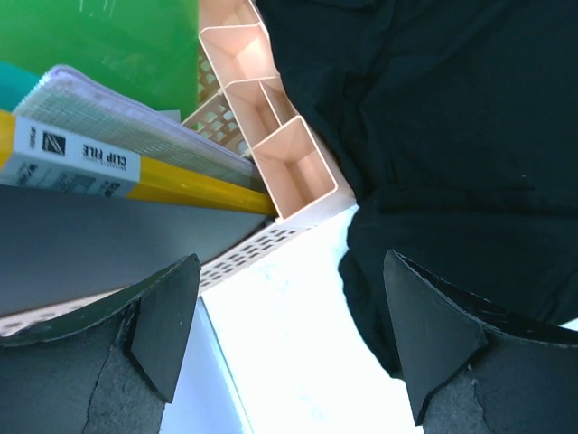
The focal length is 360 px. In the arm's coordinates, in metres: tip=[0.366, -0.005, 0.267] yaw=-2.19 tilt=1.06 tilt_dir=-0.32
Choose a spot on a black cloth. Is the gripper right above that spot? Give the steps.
Black cloth: pixel (442, 106)
Going straight down, the gripper lands at: (404, 259)
Gap right in the picture ≈ 0.045 m
Gap up in the picture ≈ 0.155 m
Picture right, in the arm's axes = (cos(yaw), sin(yaw)) = (cos(-2.19), sin(-2.19)) = (-0.580, -0.814)
Picture up, in the arm's axes = (-sin(yaw), cos(yaw)) = (0.814, -0.580)
Move = gap right × picture right + gap up × picture up = 0.045 × (-0.580, -0.814) + 0.155 × (0.814, -0.580) = (0.100, -0.127) m
Target = tip + move = (0.366, -0.005) + (0.100, -0.127) = (0.466, -0.132) m
Length of the move = √(0.100² + (-0.127)²) = 0.162 m
Lined up (within 0.02 m)? 0.162 ≥ 0.02, so no
